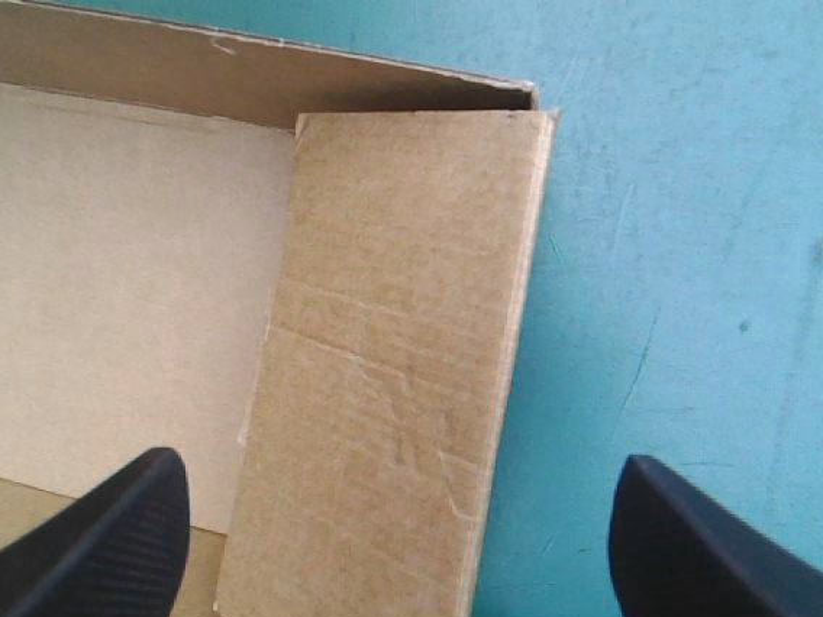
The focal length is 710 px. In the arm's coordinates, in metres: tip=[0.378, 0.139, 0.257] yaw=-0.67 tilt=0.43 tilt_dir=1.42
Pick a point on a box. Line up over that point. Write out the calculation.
Box: pixel (122, 162)
Spot straight below the gripper: (450, 442)
Gap right in the picture ≈ -0.159 m
Gap up in the picture ≈ 0.098 m
Picture right, in the arm's axes = (cos(yaw), sin(yaw)) = (cos(-0.67), sin(-0.67)) = (0.784, -0.621)
Picture up, in the arm's axes = (-sin(yaw), cos(yaw)) = (0.621, 0.784)
Move = gap right × picture right + gap up × picture up = -0.159 × (0.784, -0.621) + 0.098 × (0.621, 0.784) = (-0.064, 0.176) m
Target = tip + move = (0.378, 0.139) + (-0.064, 0.176) = (0.314, 0.315) m
Length of the move = √((-0.064)² + 0.176²) = 0.187 m
Lined up before moving (within 0.02 m)? 0.187 ≥ 0.02, so no
